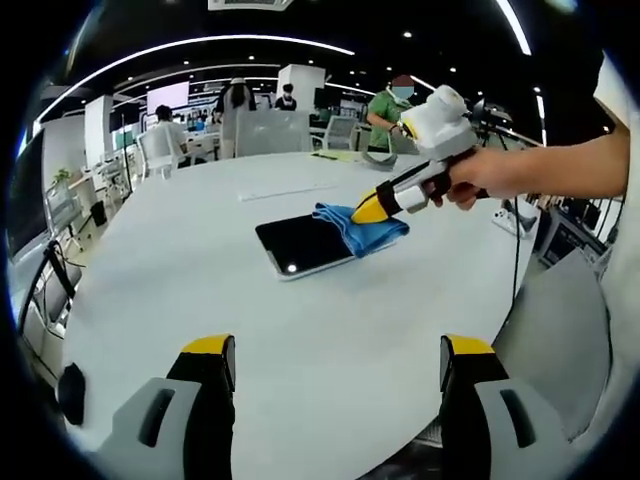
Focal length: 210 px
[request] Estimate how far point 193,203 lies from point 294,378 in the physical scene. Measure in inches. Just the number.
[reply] 21.5
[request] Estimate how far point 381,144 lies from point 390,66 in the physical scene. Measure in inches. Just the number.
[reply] 189.3
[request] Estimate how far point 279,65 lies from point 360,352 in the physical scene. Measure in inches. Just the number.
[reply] 278.6
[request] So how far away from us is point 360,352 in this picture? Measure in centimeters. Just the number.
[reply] 22.6
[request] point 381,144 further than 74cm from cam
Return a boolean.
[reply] True
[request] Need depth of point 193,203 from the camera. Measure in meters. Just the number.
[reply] 0.508
